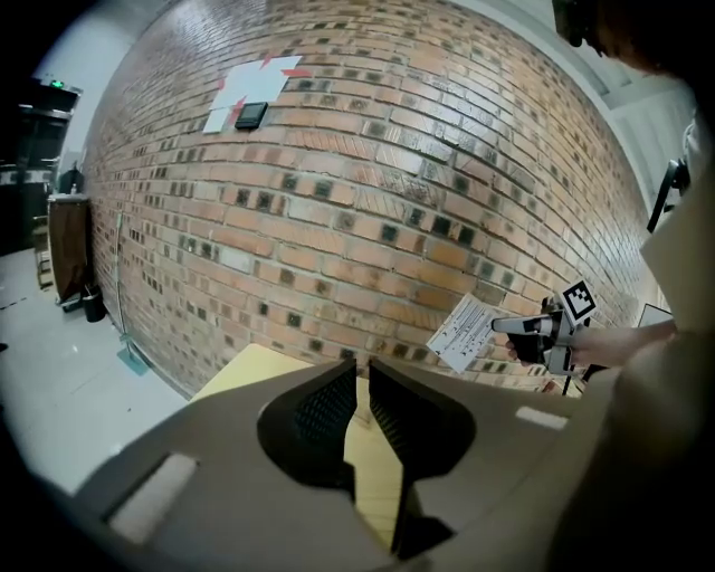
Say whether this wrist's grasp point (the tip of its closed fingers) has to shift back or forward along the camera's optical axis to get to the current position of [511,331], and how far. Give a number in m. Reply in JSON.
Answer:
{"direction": "forward", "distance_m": 0.121}

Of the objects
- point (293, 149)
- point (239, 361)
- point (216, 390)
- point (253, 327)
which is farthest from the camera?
point (253, 327)

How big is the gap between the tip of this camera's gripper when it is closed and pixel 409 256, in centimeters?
33.9

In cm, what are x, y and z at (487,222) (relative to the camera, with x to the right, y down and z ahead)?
(34.4, -15.7, 37.2)

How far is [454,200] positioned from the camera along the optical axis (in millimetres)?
365

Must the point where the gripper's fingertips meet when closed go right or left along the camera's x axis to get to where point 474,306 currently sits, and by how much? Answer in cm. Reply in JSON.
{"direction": "right", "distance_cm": 22.1}

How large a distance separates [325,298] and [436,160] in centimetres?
45.9

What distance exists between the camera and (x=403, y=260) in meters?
0.410

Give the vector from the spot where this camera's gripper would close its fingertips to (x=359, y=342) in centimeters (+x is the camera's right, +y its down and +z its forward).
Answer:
(-0.7, 12.4, 36.1)

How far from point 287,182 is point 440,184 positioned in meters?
0.383

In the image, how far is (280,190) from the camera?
37.8 centimetres

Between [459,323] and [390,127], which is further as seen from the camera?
[390,127]

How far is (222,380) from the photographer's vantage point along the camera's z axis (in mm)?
321

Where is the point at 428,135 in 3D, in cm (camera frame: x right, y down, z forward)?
(17.5, -36.9, 32.7)

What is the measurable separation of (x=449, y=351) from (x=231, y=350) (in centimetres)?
69.6

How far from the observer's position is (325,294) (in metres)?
0.440

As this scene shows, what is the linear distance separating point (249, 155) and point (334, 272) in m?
0.412

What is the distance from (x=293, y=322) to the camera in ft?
1.529

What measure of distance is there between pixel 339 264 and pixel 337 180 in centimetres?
20.7

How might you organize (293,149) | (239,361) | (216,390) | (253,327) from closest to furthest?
(216,390) → (293,149) → (239,361) → (253,327)

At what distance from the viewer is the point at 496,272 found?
1.320 ft

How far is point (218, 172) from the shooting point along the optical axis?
36.4cm

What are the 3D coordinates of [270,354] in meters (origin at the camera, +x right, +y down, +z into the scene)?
(-0.279, 0.233, 0.474)

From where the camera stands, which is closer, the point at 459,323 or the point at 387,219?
the point at 459,323

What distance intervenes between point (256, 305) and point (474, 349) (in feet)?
1.868

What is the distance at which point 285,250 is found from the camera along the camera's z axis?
41.6 centimetres

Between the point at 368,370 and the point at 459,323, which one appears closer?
the point at 459,323
